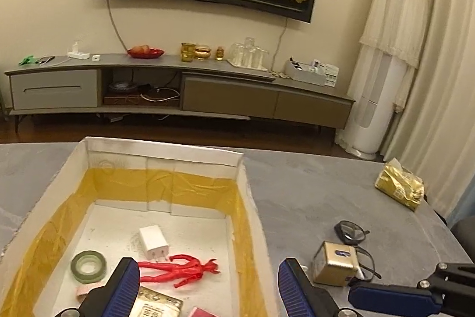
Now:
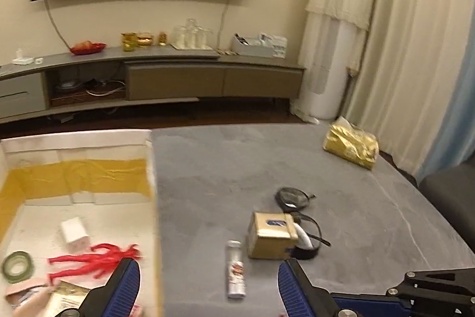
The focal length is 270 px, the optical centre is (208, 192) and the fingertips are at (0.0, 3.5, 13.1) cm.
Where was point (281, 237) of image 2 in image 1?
[346, 267]
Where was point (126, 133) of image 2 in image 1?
[219, 153]
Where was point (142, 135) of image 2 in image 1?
[235, 157]
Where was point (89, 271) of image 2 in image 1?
[168, 279]
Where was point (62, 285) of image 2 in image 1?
[144, 291]
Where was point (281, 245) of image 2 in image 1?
[344, 274]
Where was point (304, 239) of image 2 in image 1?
[360, 270]
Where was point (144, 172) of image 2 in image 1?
[234, 193]
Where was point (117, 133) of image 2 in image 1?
[210, 152]
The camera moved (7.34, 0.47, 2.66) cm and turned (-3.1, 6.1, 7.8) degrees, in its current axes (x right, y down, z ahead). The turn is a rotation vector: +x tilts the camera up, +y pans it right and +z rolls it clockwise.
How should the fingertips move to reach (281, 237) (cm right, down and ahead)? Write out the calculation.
In image 1: (346, 267)
Lens distortion: too large to triangulate
Depth by eye ≈ 31.7 cm
Right of the camera ≈ 9.0 cm
Down from the camera ≈ 5.5 cm
From the fingertips = (right, down, depth) − fingertips = (9.0, 5.5, 31.7) − (0.0, 3.5, 13.1) = (9.0, 2.0, 18.6) cm
Between the fingers? no
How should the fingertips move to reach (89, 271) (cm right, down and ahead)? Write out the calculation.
In image 1: (168, 279)
Lens distortion: too large to triangulate
Depth by eye ≈ 29.1 cm
Right of the camera ≈ -14.3 cm
Down from the camera ≈ 9.4 cm
From the fingertips = (right, down, depth) − fingertips = (-14.3, 9.4, 29.1) − (0.0, 3.5, 13.1) = (-14.3, 5.9, 16.0) cm
Between the fingers? no
